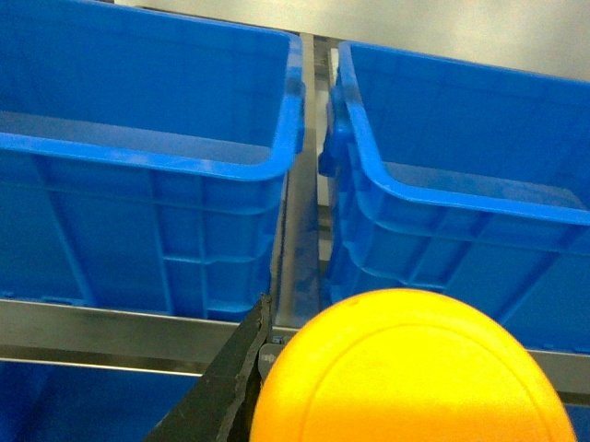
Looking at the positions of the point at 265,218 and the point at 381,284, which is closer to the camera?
the point at 265,218

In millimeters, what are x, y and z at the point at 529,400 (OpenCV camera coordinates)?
(40, 30, 65)

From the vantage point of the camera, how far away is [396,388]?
2.55 inches

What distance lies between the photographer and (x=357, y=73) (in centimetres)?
46.8

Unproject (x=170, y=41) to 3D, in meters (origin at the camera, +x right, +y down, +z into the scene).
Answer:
(-0.161, -0.230, 0.448)

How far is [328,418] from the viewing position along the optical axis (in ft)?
0.204

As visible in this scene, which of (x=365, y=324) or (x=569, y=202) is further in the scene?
(x=569, y=202)

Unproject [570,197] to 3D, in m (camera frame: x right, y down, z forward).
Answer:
(0.413, -0.050, 0.568)

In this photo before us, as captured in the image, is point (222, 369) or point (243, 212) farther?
point (243, 212)

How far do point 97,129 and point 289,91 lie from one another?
13.30 inches

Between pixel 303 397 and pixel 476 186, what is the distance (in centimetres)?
55.9

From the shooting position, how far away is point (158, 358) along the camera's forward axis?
0.329m

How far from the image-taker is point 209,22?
436 mm

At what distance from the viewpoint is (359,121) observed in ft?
0.945

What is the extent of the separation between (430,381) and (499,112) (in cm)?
53.7

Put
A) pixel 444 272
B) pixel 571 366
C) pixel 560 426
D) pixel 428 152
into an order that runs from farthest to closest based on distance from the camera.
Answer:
pixel 428 152, pixel 571 366, pixel 444 272, pixel 560 426

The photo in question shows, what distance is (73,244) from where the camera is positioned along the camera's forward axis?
0.253m

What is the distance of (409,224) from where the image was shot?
23.9 centimetres

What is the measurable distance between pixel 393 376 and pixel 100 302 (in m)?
0.294

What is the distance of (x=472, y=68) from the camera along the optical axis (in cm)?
46.8

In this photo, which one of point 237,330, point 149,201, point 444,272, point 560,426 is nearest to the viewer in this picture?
point 560,426

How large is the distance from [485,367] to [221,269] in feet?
0.725

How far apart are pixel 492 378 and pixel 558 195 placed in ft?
2.034
